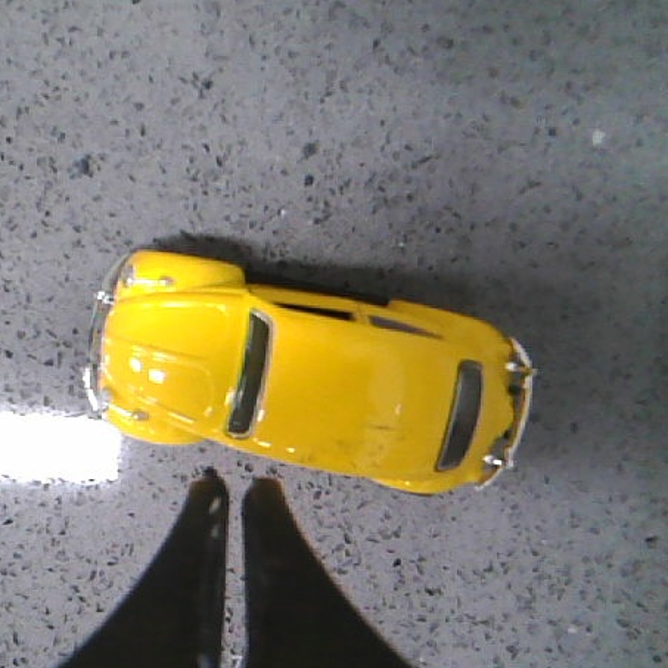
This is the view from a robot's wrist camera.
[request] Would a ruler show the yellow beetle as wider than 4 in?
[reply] No
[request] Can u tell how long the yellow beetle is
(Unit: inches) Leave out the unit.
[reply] 4.6
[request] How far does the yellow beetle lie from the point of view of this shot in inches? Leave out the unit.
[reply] 6.6
